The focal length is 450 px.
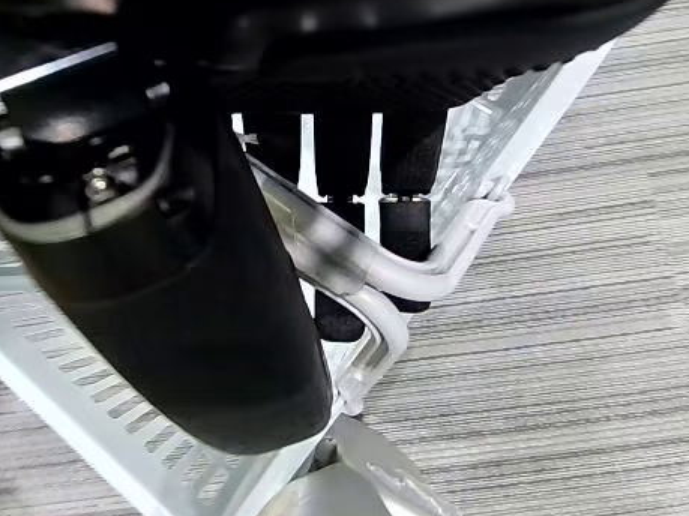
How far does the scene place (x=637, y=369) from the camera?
1.935 feet

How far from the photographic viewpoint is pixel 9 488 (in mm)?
555

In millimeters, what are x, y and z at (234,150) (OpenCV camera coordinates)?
(-15, -15, 62)

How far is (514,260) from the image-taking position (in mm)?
608

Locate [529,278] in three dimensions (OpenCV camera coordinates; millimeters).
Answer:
(237, 26, 606)

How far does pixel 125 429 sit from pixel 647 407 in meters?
0.596

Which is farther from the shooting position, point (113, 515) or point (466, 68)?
point (113, 515)

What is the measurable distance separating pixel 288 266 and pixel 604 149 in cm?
67.8

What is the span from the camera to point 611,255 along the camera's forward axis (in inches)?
24.05

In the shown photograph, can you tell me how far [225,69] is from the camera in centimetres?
5.9

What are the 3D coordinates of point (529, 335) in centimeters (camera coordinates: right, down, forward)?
(23.2, 9.8, 59.5)

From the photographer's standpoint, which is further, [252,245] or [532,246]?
[532,246]

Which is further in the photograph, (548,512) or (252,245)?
(548,512)

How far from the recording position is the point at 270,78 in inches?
2.50

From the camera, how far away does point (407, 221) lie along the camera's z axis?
12.8 cm

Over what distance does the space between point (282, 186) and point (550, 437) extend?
58.5cm

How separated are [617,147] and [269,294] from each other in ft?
2.278

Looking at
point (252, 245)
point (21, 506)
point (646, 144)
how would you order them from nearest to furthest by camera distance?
point (252, 245), point (21, 506), point (646, 144)

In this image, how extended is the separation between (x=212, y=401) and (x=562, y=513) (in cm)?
63.2

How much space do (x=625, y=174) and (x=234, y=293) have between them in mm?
692

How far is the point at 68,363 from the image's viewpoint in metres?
0.294

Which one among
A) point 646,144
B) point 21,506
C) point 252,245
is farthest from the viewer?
point 646,144

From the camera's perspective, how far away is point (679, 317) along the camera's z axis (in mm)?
599
